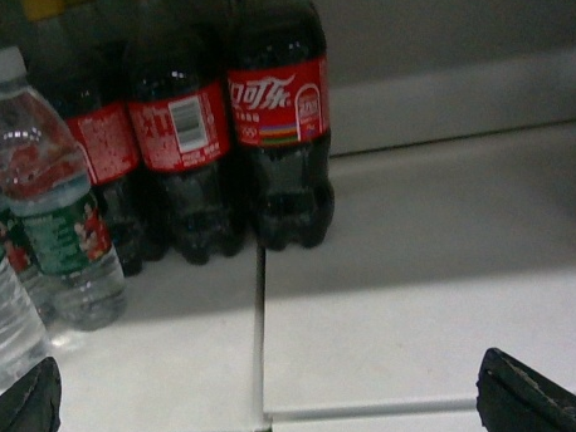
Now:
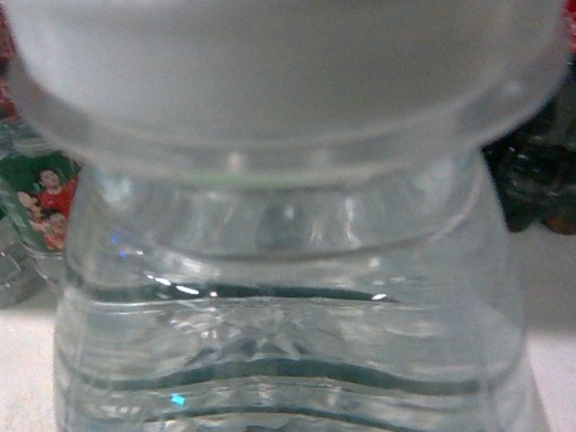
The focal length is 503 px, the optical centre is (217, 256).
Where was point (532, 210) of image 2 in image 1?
[284, 234]
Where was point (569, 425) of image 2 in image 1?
[286, 341]
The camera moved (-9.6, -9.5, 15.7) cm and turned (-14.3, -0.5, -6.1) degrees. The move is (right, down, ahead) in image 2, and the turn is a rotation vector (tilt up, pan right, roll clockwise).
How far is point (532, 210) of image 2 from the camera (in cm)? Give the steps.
Match in image 1: (284, 234)
Lens distortion: small
Without the rotation = (284, 234) rotated by (14.3, 0.5, 6.1) degrees = (300, 112)
Disparity in x = 300 - 532 = -232 px
Pixels from centre = 300 - 217 = 83 px
Depth = (focal length × move right - pixels from centre × move ahead) / disparity = (503 × (-9.6) - 83 × 15.7) / (-232) = (-4828.8 - 1303.1) / (-232) = -6131.9 / (-232) = 26.4 cm
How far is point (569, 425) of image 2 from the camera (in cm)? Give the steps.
Match in image 1: (286, 341)
Lens distortion: small
Without the rotation = (286, 341) rotated by (14.3, 0.5, 6.1) degrees = (287, 222)
Disparity in x = 287 - 569 = -282 px
Pixels from centre = 287 - 217 = 70 px
Depth = (focal length × move right - pixels from centre × move ahead) / disparity = (503 × (-9.6) - 70 × 15.7) / (-282) = (-4828.8 - 1099) / (-282) = -5927.8 / (-282) = 21.0 cm
